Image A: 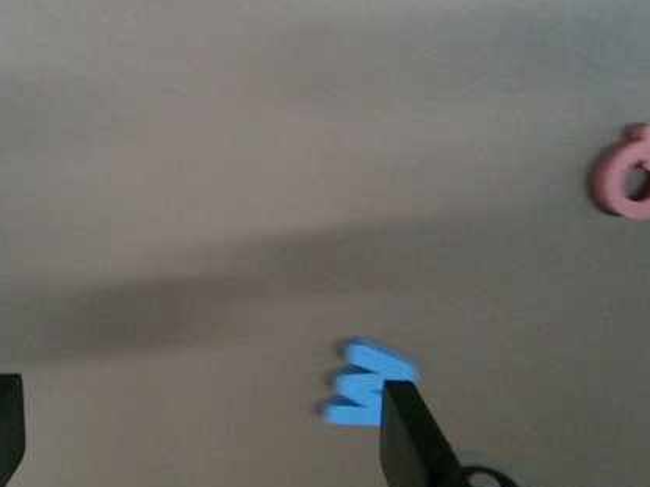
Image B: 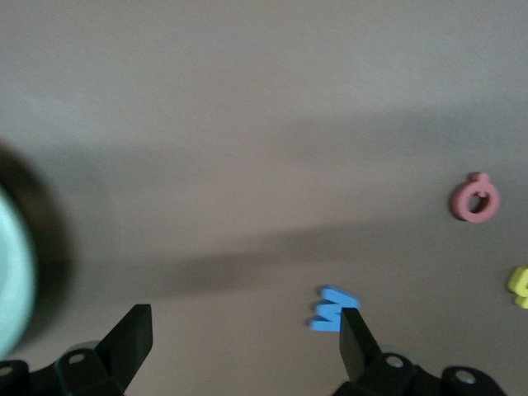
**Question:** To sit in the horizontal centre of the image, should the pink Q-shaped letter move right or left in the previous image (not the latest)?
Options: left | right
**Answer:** left

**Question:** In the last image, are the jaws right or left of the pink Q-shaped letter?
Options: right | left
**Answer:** left

